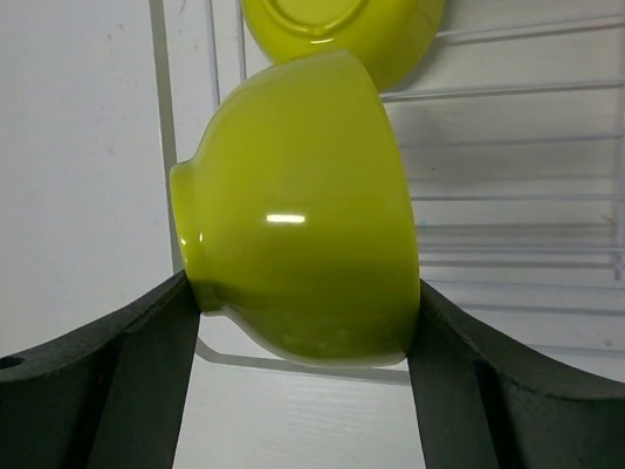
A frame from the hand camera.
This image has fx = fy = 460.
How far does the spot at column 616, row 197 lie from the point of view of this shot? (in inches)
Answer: It's 9.9 inches away.
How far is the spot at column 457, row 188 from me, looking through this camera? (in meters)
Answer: 0.280 meters.
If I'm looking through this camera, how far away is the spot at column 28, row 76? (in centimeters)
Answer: I'd say 36.4 centimeters.
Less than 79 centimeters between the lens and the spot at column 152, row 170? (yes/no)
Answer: Yes.
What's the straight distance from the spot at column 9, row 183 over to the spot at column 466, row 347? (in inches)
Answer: About 16.6 inches.
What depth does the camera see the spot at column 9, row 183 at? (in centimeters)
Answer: Approximately 38.9 centimeters.
